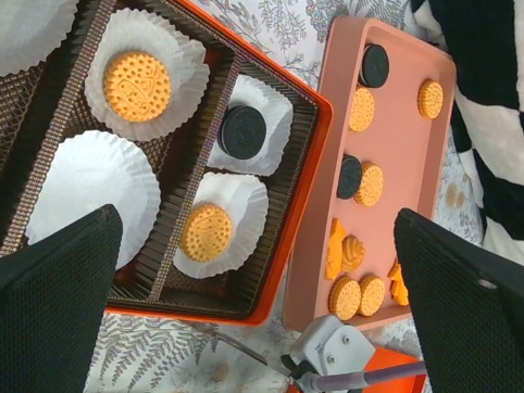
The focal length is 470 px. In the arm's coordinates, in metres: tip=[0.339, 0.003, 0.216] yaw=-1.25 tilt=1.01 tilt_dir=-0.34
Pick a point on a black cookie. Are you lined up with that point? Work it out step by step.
Black cookie: pixel (241, 135)
Spot straight below the gripper: (57, 157)
Error right in the image ≈ 0.161 m
Error up in the image ≈ 0.001 m
Image right, in the arm's axes = (cos(yaw), sin(yaw)) = (cos(-1.25), sin(-1.25)) = (0.315, -0.949)
Image up, in the arm's axes = (-sin(yaw), cos(yaw)) = (0.949, 0.315)
Move = error right × image right + error up × image up = 0.161 × (0.315, -0.949) + 0.001 × (0.949, 0.315) = (0.052, -0.152) m
Goal = tip + move = (0.339, 0.003) + (0.052, -0.152) = (0.391, -0.149) m
Length of the move = √(0.052² + (-0.152)²) = 0.161 m
Lined up (within 0.02 m)? 0.161 ≥ 0.02, so no
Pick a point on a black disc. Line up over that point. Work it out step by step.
Black disc: pixel (350, 167)
Spot straight below the gripper: (57, 157)
Error right in the image ≈ 0.296 m
Error up in the image ≈ -0.041 m
Image right, in the arm's axes = (cos(yaw), sin(yaw)) = (cos(-1.25), sin(-1.25)) = (0.315, -0.949)
Image up, in the arm's axes = (-sin(yaw), cos(yaw)) = (0.949, 0.315)
Move = error right × image right + error up × image up = 0.296 × (0.315, -0.949) + (-0.041) × (0.949, 0.315) = (0.054, -0.294) m
Goal = tip + move = (0.339, 0.003) + (0.054, -0.294) = (0.393, -0.291) m
Length of the move = √(0.054² + (-0.294)²) = 0.299 m
Lined up to begin with (within 0.02 m)? 0.299 ≥ 0.02, so no
